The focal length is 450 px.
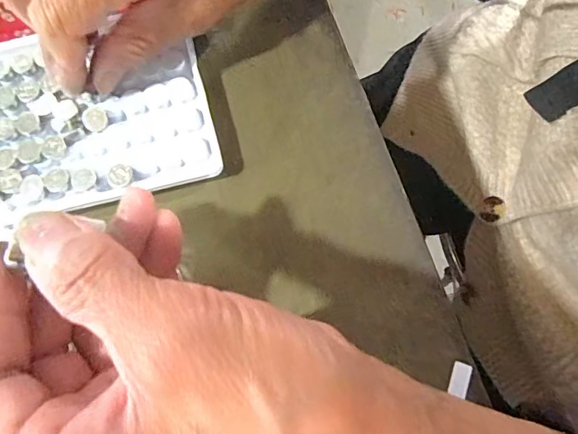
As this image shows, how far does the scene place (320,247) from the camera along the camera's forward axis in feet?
0.692

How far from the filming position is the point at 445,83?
382 millimetres

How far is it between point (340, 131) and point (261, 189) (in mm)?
48

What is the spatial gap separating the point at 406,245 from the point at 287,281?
0.056m

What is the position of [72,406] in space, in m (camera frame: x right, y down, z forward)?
(-0.057, 0.049, 0.120)

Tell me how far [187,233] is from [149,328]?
10.8 cm

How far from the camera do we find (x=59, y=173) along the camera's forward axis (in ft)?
0.681

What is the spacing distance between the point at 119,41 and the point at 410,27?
0.993m

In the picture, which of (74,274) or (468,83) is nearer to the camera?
(74,274)

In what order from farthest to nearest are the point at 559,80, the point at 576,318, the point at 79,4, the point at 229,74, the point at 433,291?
the point at 576,318
the point at 559,80
the point at 229,74
the point at 433,291
the point at 79,4

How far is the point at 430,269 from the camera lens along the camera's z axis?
0.672 ft

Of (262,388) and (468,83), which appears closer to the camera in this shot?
(262,388)

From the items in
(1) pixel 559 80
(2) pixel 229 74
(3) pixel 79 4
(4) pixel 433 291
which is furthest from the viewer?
(1) pixel 559 80

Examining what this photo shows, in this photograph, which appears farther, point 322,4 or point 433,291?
point 322,4

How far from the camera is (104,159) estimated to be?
8.28 inches

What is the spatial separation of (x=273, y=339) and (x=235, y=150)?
0.125 m

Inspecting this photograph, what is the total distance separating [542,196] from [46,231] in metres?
0.290

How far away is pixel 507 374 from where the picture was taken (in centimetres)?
34.8

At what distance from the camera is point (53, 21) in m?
0.162

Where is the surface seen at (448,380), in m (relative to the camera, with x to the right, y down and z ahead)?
(0.066, 0.068, 0.195)

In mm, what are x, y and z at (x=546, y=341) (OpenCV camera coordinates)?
(183, 87, 331)

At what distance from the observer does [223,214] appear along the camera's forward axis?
0.703 feet

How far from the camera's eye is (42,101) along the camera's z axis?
0.210 m
